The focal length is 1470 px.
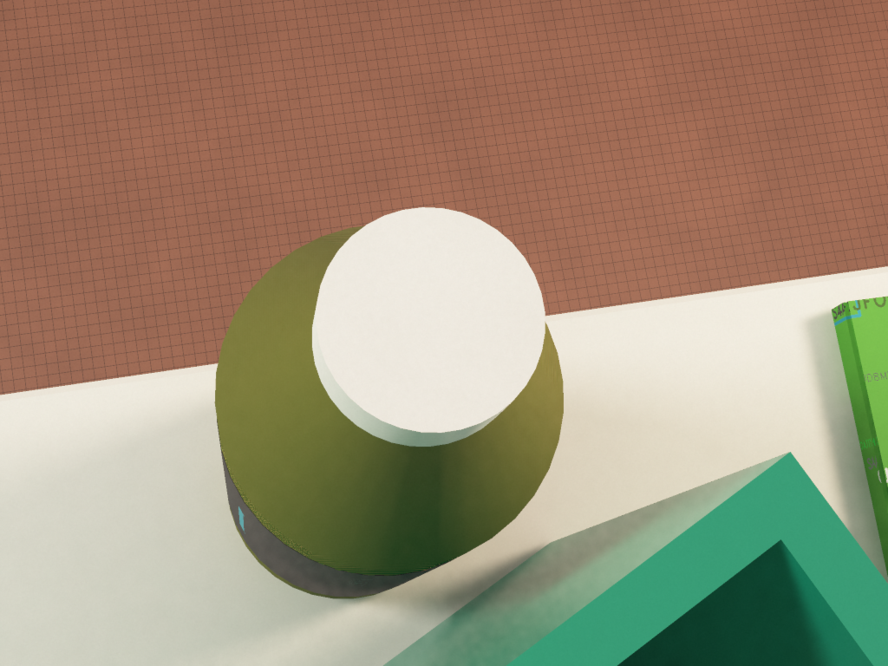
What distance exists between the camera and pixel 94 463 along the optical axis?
0.360 metres

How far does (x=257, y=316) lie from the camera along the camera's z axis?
233 mm

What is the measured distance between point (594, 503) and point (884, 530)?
7.6cm

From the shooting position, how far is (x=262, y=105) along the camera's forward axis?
113.8cm

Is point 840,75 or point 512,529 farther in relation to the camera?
point 840,75

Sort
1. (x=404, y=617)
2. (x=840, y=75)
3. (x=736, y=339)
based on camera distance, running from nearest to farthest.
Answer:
(x=404, y=617)
(x=736, y=339)
(x=840, y=75)

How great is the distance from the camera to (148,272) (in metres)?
1.098

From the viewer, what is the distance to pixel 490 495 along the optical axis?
22.9cm

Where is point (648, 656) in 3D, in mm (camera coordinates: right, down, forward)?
(43, 69, 311)

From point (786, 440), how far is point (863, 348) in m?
0.031

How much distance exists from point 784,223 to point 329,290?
3.372 feet

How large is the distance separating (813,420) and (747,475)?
181mm

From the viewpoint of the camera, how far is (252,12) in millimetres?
1153

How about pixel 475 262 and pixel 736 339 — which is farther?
pixel 736 339

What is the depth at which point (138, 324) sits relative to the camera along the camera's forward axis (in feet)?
3.572

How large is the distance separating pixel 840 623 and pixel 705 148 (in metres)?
1.006

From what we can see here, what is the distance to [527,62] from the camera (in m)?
1.174

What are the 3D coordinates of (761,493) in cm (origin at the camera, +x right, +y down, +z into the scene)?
(4.4, 2.2, 20.3)

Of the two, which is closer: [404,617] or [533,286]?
[533,286]

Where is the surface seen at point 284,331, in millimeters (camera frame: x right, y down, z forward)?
(-24, 0, 220)

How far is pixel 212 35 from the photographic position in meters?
1.145

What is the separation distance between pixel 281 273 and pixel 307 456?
0.114 ft

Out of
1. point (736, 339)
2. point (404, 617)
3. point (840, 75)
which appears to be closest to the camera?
point (404, 617)
